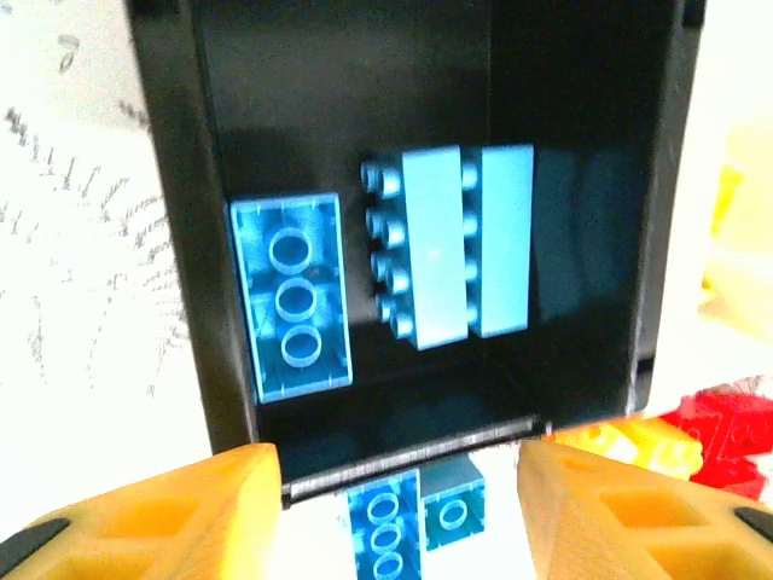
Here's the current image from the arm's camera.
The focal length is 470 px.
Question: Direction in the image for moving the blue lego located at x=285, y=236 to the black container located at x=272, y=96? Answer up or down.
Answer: up

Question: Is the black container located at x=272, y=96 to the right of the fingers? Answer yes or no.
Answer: no

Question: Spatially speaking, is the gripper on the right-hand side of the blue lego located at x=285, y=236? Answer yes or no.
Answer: yes

